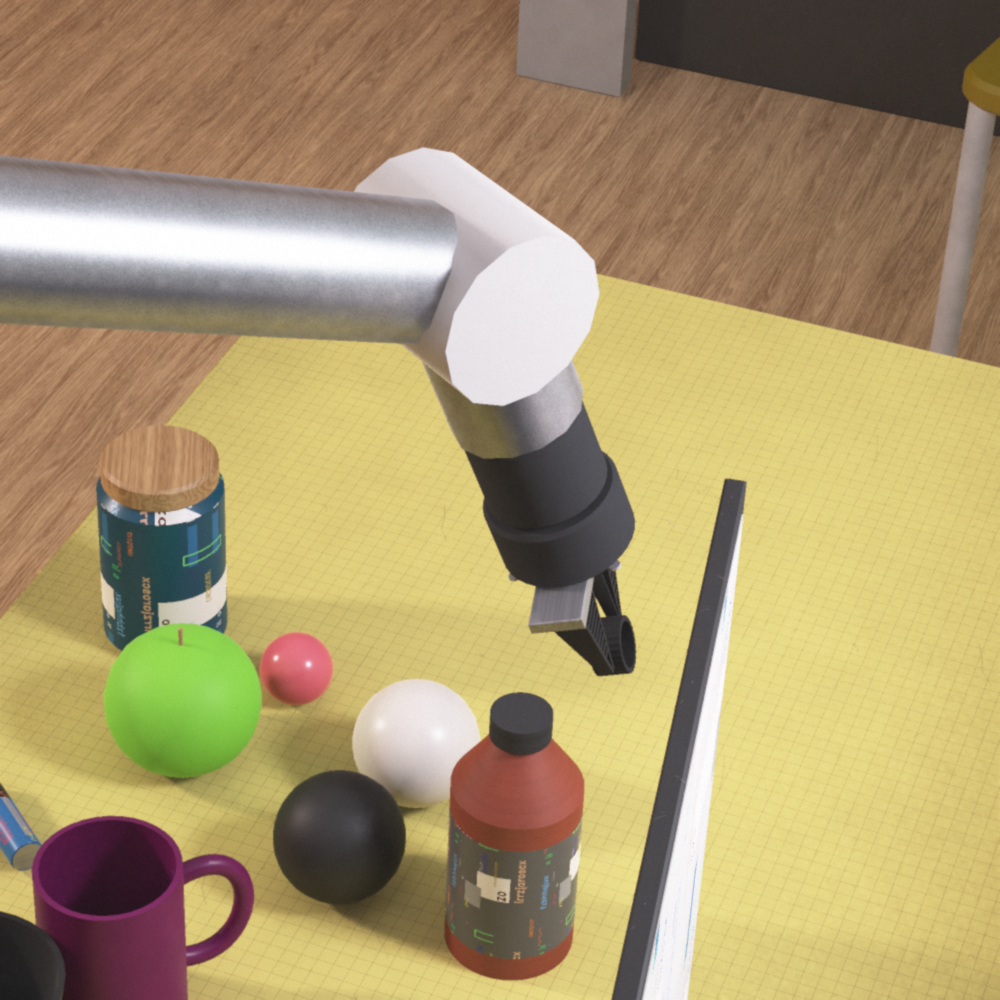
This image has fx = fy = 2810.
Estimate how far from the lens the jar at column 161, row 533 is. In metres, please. roughly 1.50 m
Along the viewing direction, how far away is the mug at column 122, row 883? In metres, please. roughly 1.34 m
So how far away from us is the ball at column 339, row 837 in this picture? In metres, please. roughly 1.37 m
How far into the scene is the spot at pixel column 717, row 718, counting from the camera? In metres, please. roughly 1.03 m
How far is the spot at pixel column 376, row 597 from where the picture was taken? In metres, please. roughly 1.61 m
